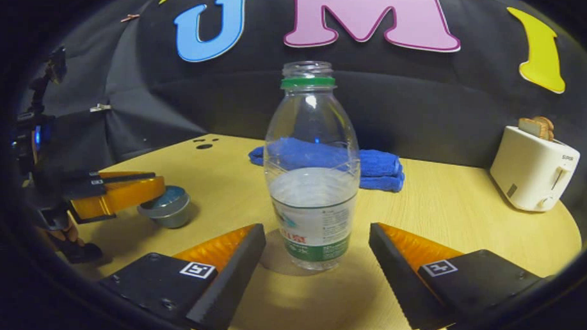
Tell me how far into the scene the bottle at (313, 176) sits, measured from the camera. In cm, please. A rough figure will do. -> 13 centimeters
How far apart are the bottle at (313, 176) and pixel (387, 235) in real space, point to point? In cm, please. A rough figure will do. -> 7 centimeters
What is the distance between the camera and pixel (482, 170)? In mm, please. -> 347 millimeters
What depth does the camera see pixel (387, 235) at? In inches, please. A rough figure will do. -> 5 inches
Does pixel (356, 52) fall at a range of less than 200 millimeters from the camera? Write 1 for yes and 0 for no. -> 0
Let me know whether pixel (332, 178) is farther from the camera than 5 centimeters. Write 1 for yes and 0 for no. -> 1
